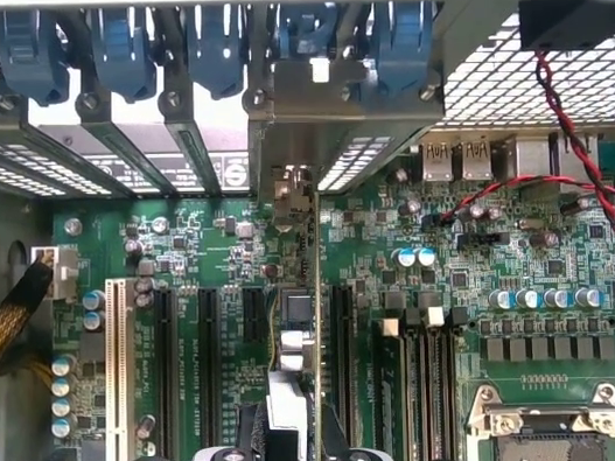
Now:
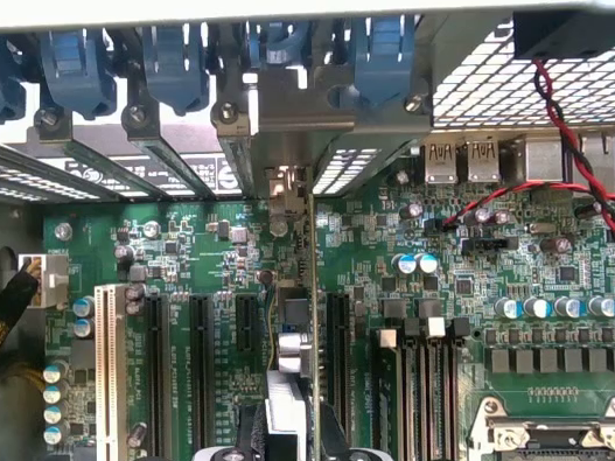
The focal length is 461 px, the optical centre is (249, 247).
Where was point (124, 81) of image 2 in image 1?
[161, 68]
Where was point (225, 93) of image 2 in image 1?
[255, 82]
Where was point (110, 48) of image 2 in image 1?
[151, 38]
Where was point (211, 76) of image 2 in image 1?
[244, 65]
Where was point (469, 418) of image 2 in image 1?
[466, 405]
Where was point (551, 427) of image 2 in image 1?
[543, 412]
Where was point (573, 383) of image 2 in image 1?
[563, 370]
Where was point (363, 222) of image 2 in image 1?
[364, 218]
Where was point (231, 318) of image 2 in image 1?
[238, 310]
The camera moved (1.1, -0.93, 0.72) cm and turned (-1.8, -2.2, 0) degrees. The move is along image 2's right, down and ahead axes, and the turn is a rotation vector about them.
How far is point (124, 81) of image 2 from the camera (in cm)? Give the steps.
In image 1: (161, 68)
Lens distortion: small
With the camera's turn undone = (161, 68) rotated by (1.8, 2.2, 0) degrees = (178, 52)
Disparity in x = 178 − 124 = 54 px
Pixels from centre = 178 − 249 = -71 px
Depth = (focal length × move right − pixels from centre × move ahead) ÷ disparity = (461 × 1.1 − (-71) × 0.72) ÷ 54 = (507.1 − (-51.12)) ÷ 54 = 558.22 ÷ 54 = 10.3 cm
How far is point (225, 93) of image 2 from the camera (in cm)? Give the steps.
In image 1: (255, 82)
Lens distortion: small
With the camera's turn undone = (255, 82) rotated by (1.8, 2.2, 0) degrees = (273, 65)
Disparity in x = 273 − 225 = 48 px
Pixels from centre = 273 − 249 = 24 px
Depth = (focal length × move right − pixels from centre × move ahead) ÷ disparity = (461 × 1.1 − 24 × 0.72) ÷ 48 = (507.1 − 17.28) ÷ 48 = 489.82 ÷ 48 = 10.2 cm
